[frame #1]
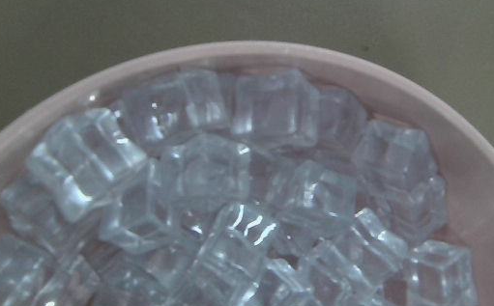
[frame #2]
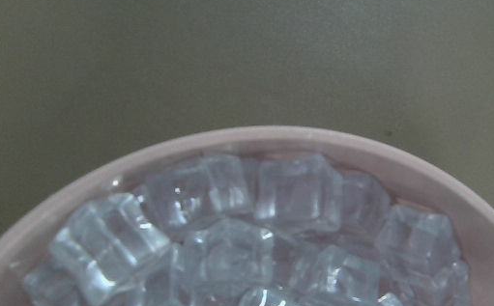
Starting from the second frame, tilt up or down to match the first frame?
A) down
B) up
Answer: A) down
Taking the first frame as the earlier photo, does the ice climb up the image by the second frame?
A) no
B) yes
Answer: A) no
